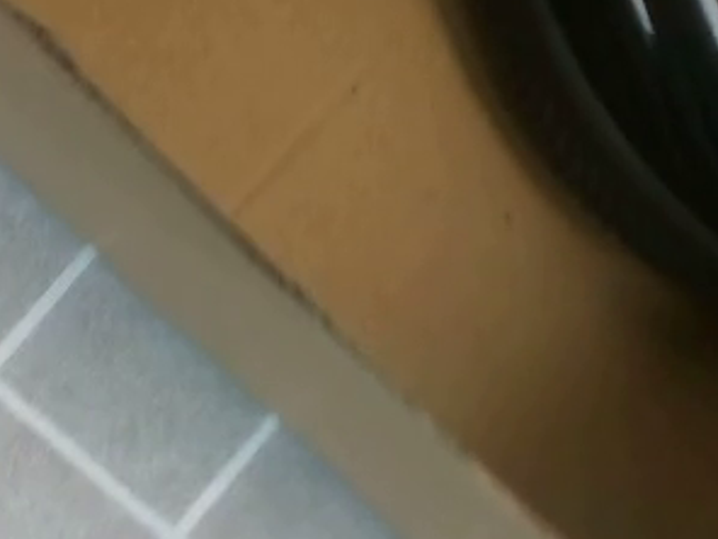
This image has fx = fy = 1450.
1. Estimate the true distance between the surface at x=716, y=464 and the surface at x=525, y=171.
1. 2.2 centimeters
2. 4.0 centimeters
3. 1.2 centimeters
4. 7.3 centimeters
4.
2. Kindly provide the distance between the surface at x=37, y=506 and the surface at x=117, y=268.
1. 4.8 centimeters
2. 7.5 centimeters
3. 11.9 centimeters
1.
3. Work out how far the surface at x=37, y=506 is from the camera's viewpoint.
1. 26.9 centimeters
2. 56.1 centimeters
1.
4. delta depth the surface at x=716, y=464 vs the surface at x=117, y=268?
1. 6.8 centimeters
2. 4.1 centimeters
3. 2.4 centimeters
2.
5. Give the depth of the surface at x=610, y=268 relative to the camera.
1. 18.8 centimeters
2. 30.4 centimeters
2.
